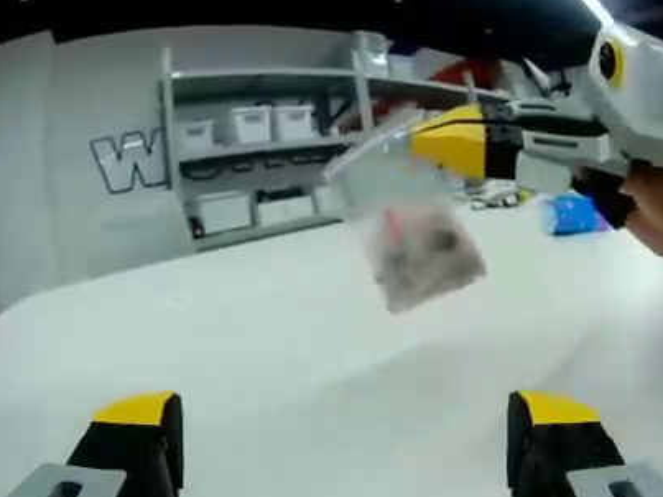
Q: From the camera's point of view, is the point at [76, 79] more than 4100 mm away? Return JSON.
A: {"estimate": false}
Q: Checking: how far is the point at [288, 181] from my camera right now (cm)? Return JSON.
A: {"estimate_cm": 305}
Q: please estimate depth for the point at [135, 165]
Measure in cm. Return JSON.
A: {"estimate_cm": 238}
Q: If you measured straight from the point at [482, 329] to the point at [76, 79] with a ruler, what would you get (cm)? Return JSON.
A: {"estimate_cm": 317}
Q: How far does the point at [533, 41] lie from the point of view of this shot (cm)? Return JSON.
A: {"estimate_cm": 352}
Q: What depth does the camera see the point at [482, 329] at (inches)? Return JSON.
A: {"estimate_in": 10}
